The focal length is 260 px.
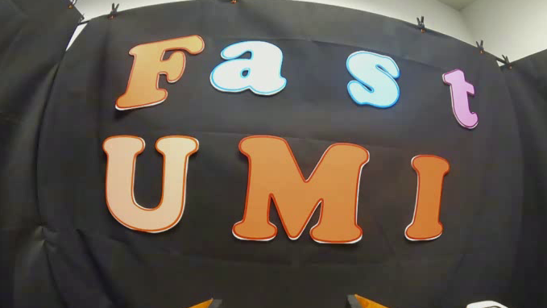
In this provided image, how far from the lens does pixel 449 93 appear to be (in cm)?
80.7

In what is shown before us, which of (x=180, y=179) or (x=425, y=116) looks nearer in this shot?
(x=180, y=179)

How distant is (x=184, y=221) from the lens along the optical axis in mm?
642

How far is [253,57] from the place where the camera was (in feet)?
2.57

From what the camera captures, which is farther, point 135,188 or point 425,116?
point 425,116

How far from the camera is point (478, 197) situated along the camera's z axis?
2.294 feet

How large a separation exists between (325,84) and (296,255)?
57.9cm

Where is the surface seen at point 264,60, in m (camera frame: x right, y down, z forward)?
(-0.029, -0.342, 0.783)

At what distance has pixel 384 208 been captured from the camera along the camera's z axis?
0.67 meters

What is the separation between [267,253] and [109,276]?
52.5 centimetres

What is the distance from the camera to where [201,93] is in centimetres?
73.8

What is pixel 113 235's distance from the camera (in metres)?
0.63

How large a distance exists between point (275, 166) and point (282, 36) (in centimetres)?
53.2

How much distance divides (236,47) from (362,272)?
886mm

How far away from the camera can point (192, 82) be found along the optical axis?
2.458 ft

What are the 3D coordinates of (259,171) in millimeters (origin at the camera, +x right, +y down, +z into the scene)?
(-36, 51, 671)

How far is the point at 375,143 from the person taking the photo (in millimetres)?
716

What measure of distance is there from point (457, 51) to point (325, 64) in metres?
0.74

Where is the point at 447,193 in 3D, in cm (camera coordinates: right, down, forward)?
(56.5, 12.6, 69.2)

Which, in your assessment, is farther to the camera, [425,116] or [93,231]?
[425,116]

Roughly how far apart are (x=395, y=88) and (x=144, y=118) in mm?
812
